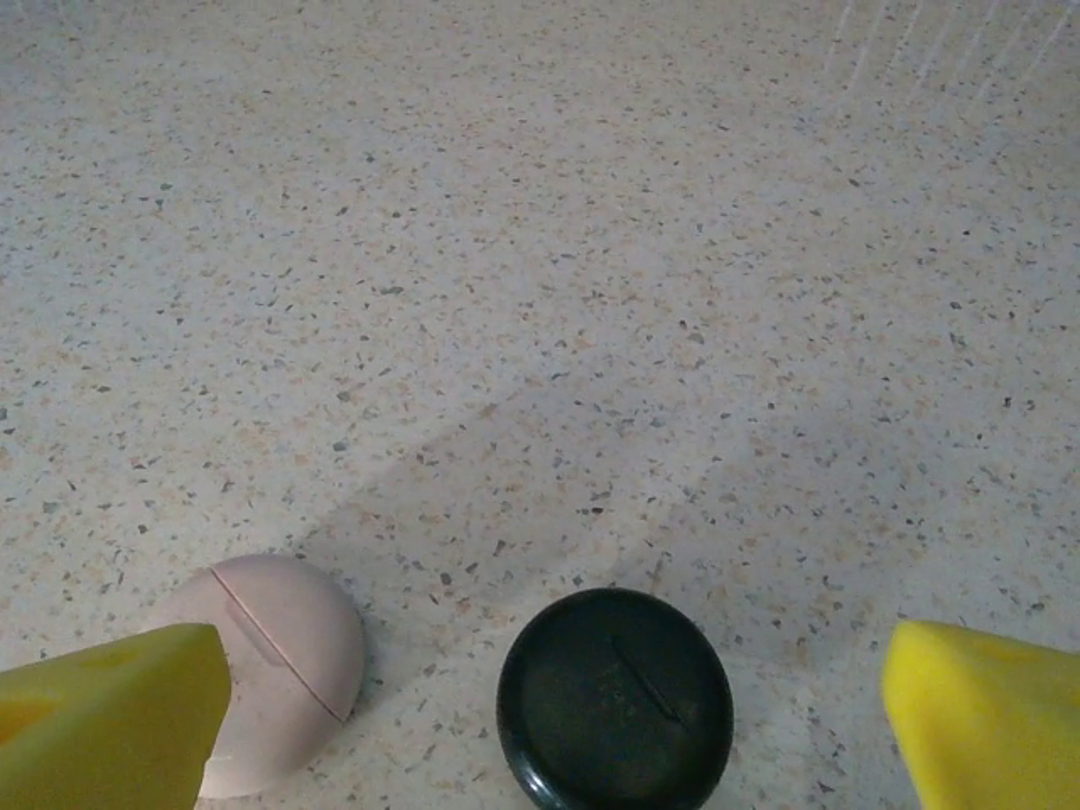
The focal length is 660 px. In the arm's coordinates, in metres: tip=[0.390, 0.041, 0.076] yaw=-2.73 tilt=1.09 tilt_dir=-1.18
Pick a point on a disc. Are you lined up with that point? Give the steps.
Disc: at (616, 696)
Where the gripper would land if lowered vertically: (546, 722)
Error right in the image: about 0.014 m
Error up in the image: about 0.005 m
Image right, in the arm's axes = (cos(yaw), sin(yaw)) = (cos(-2.73), sin(-2.73)) = (-0.916, -0.400)
Image up, in the arm's axes = (-sin(yaw), cos(yaw)) = (0.400, -0.916)
Move = error right * image right + error up * image up = 0.014 * (-0.916, -0.400) + 0.005 * (0.400, -0.916) = (-0.011, -0.010) m
Goal = tip + move = (0.390, 0.041) + (-0.011, -0.010) = (0.379, 0.031) m
Distance to move = sqrt((-0.011)^2 + (-0.010)^2) = 0.015 m
Lined up (within 0.02 m)? 0.015 < 0.02, so yes
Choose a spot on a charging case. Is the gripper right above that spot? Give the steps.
Charging case: at (279, 648)
Where the gripper would land if lowered vertically: (546, 722)
Error right in the image: about -0.056 m
Error up in the image: about 0.015 m
Image right, in the arm's axes = (cos(yaw), sin(yaw)) = (cos(-2.73), sin(-2.73)) = (-0.916, -0.400)
Image up, in the arm's axes = (-sin(yaw), cos(yaw)) = (0.400, -0.916)
Move = error right * image right + error up * image up = -0.056 * (-0.916, -0.400) + 0.015 * (0.400, -0.916) = (0.057, 0.009) m
Goal = tip + move = (0.390, 0.041) + (0.057, 0.009) = (0.447, 0.050) m
Distance to move = sqrt(0.057^2 + 0.009^2) = 0.058 m
Lined up (within 0.02 m)? 0.058 >= 0.02, so no
